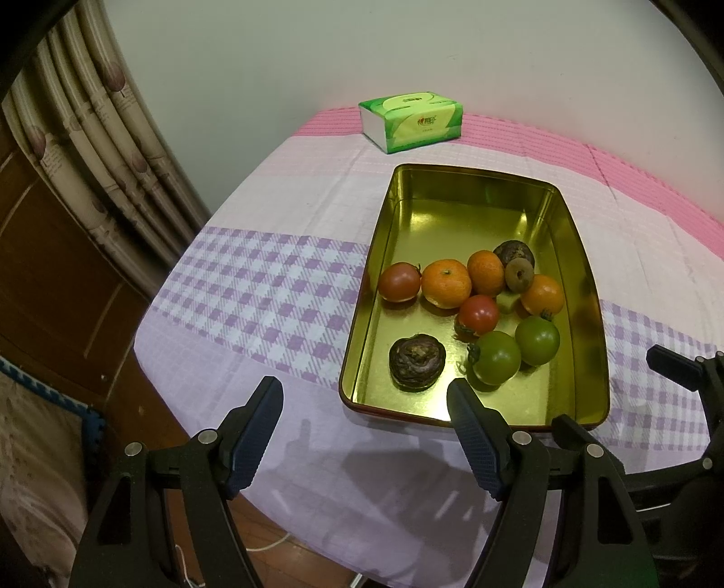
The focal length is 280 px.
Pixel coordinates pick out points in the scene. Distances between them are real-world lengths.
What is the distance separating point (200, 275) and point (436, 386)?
0.907 feet

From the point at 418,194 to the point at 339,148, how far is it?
0.609ft

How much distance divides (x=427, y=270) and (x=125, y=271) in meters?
1.009

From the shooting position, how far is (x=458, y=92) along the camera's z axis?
384 millimetres

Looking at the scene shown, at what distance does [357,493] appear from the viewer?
15.5 centimetres

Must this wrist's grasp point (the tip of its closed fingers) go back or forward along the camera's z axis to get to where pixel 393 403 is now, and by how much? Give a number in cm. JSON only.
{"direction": "forward", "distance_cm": 5.5}

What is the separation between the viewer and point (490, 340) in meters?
0.170

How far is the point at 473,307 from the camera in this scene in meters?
0.188

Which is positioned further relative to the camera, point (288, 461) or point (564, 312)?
point (564, 312)

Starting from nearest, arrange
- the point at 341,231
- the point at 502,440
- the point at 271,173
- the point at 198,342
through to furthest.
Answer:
the point at 502,440 < the point at 198,342 < the point at 341,231 < the point at 271,173

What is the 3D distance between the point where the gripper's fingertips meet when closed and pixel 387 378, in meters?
0.069

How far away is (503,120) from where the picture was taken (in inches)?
15.34

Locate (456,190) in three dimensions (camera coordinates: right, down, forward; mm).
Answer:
(97, -121, 263)

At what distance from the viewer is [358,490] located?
0.513ft

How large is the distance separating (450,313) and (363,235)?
117 mm

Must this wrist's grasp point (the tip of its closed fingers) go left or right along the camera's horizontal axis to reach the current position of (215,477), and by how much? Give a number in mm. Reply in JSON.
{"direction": "left", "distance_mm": 40}

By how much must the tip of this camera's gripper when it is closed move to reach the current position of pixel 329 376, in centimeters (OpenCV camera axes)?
(-2.5, 1.8, 7.2)

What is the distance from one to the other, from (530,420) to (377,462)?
0.368ft

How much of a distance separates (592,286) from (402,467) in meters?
0.190

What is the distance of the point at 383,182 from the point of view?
1.032ft

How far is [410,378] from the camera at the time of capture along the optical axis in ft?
0.577

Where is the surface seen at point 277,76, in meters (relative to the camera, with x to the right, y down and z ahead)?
(-0.193, -0.514, 0.440)

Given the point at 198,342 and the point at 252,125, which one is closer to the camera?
the point at 198,342

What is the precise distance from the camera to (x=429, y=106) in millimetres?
309

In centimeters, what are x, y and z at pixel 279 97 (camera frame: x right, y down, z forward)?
(-19.7, -48.8, 49.2)

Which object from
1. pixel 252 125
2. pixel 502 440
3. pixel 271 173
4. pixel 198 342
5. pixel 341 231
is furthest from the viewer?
pixel 252 125

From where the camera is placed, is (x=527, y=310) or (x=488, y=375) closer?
(x=488, y=375)
